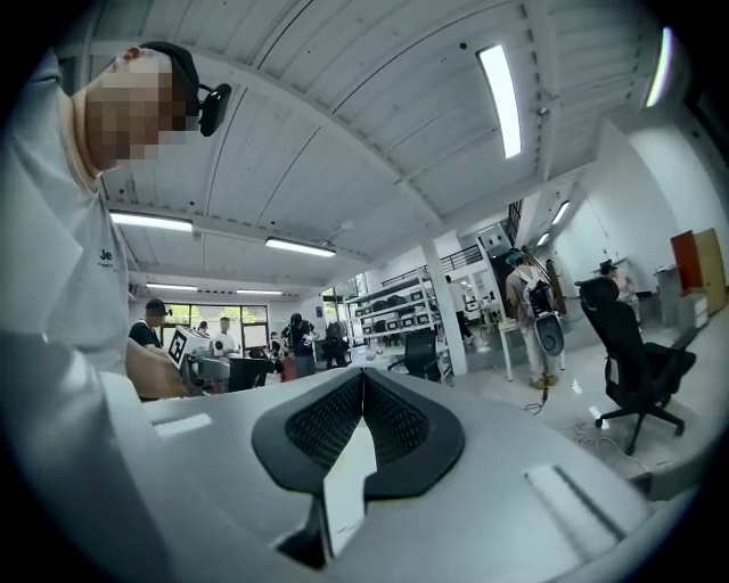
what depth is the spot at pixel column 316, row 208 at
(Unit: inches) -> 93.5
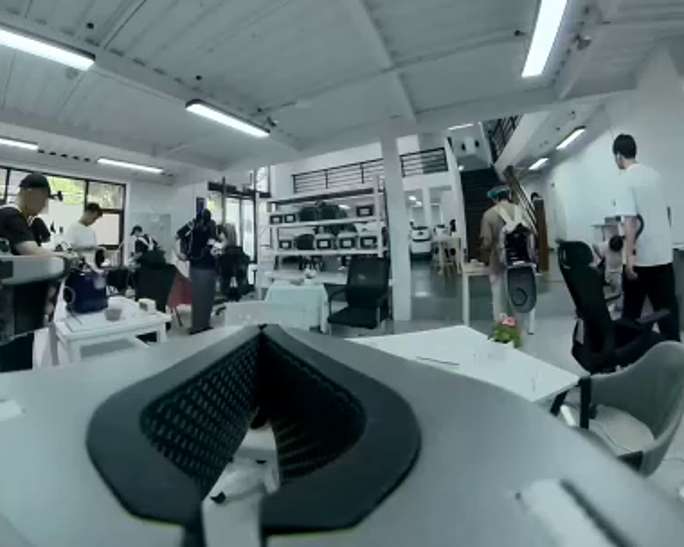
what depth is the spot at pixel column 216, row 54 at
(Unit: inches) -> 68.0
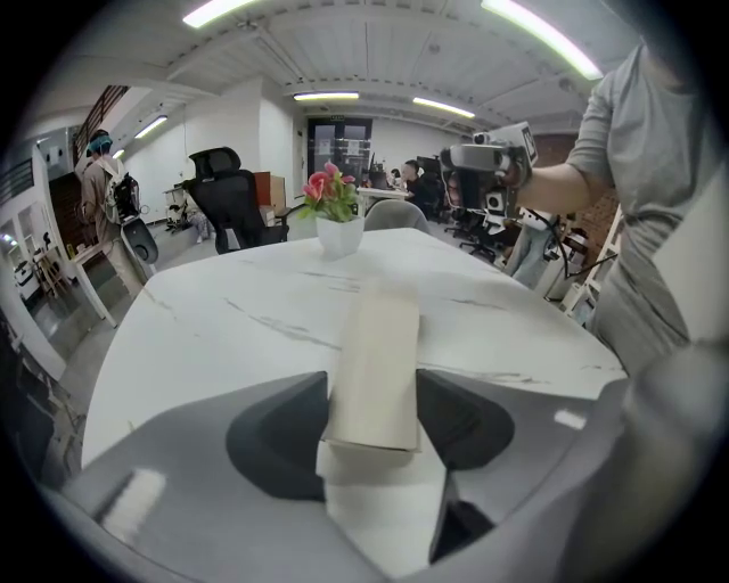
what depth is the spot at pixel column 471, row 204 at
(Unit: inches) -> 9.3
